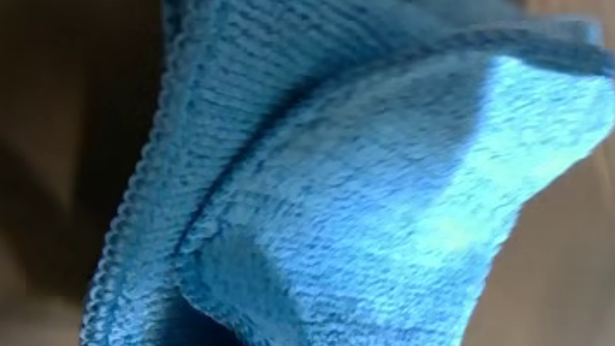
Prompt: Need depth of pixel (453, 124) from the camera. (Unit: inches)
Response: 4.9 in

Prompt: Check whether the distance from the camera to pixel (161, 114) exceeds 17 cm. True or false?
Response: false

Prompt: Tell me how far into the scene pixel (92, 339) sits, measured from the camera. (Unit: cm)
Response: 9.3 cm

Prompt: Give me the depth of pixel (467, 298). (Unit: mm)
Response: 183 mm

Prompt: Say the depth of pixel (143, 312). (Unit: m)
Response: 0.096 m

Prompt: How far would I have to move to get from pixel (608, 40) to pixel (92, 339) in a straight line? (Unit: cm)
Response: 29.9 cm

